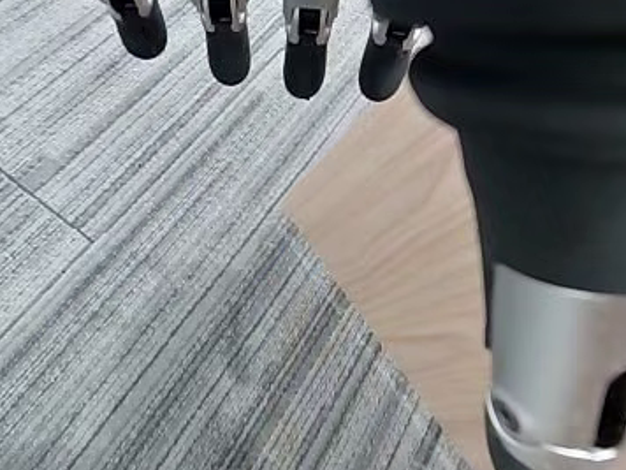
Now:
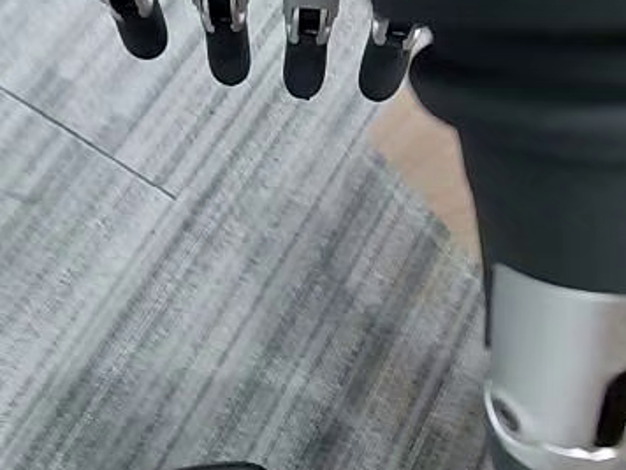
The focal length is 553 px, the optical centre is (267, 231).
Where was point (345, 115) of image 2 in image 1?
[265, 185]
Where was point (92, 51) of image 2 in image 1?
[29, 94]
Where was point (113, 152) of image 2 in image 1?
[35, 189]
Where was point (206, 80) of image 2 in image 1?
[136, 136]
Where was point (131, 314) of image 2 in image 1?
[27, 351]
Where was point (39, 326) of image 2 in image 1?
out of view
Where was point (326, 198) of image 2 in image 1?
[239, 257]
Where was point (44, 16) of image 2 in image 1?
out of view
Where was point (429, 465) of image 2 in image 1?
out of view
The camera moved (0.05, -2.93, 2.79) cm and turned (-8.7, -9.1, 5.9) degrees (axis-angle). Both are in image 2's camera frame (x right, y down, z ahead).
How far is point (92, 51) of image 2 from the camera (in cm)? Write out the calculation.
Same point in image 1: (29, 94)
Lens distortion: small
With the camera's turn undone = (29, 94) rotated by (8.7, 9.1, -5.9) degrees = (102, 32)
Shift in y = 32 - 51 = -19 px
Pixels from centre = 32 - 231 = -199 px
Depth = (focal length × move down - pixels from centre × move ahead) / shift = (553 × (-2.93) - (-199) × 2.79) / (-19) = (-1620.29 - (-555.21)) / (-19) = -1065.08 / (-19) = 56.1 cm
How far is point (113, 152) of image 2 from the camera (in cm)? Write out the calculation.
Same point in image 1: (35, 189)
Lens distortion: small
With the camera's turn undone = (35, 189) rotated by (8.7, 9.1, -5.9) degrees = (122, 127)
Shift in y = 127 - 152 = -25 px
Pixels from centre = 127 - 231 = -104 px
Depth = (focal length × move down - pixels from centre × move ahead) / shift = (553 × (-2.93) - (-104) × 2.79) / (-25) = (-1620.29 - (-290.16)) / (-25) = -1330.13 / (-25) = 53.2 cm
